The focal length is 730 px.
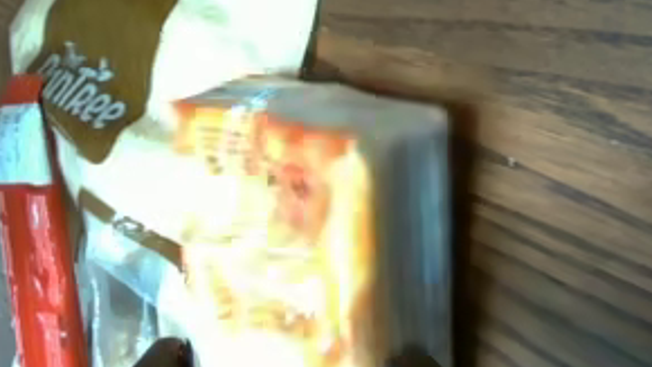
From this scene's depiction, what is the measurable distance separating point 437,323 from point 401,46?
51mm

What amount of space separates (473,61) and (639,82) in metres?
0.03

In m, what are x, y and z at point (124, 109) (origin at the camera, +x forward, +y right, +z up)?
(0.188, -0.053, 0.020)

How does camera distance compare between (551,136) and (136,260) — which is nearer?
(551,136)

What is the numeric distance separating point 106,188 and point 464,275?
0.10 metres

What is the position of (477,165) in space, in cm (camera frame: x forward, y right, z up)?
(13.1, 2.7, 0.3)

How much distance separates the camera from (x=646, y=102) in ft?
0.35

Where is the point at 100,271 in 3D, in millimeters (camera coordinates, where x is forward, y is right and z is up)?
(214, -66, -25)

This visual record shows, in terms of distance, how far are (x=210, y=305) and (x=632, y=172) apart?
81 millimetres

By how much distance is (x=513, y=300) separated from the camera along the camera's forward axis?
0.13 m

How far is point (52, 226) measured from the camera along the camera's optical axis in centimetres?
21.9

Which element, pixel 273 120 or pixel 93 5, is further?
pixel 93 5

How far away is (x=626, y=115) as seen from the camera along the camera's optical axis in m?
0.11

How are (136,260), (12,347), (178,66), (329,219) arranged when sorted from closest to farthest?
(329,219), (178,66), (136,260), (12,347)

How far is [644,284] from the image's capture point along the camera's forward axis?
0.368 ft

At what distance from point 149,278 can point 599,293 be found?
119mm

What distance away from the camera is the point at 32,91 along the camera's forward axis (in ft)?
0.71

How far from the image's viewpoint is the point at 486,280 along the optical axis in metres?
0.14

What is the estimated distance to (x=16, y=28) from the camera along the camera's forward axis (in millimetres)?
247

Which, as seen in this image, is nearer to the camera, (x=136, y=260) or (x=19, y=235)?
(x=136, y=260)

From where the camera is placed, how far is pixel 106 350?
222 mm

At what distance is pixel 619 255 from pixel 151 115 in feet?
0.37

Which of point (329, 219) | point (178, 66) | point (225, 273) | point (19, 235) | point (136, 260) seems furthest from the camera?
point (19, 235)
